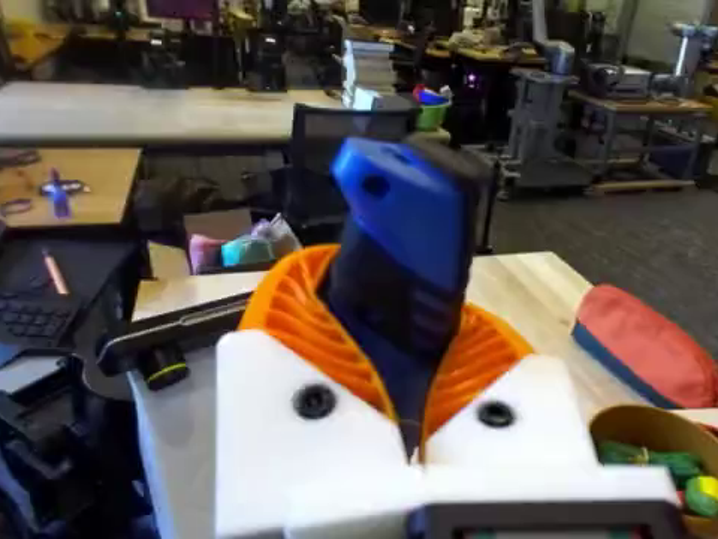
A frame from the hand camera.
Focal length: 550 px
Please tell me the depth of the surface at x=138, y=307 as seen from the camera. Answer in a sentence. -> The surface at x=138, y=307 lies at roughly 85 cm from the camera.
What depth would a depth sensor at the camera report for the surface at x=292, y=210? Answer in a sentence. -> The surface at x=292, y=210 appears at a camera distance of 184 cm.
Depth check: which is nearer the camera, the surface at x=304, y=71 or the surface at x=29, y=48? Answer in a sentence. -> From the camera's viewpoint, the closer of the surface at x=304, y=71 and the surface at x=29, y=48 is the surface at x=304, y=71.
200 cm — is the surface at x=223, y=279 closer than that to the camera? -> Yes
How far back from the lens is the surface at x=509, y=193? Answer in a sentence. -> The photo places the surface at x=509, y=193 at a depth of 407 cm.
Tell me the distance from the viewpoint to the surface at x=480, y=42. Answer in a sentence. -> The surface at x=480, y=42 sits 445 cm from the camera.
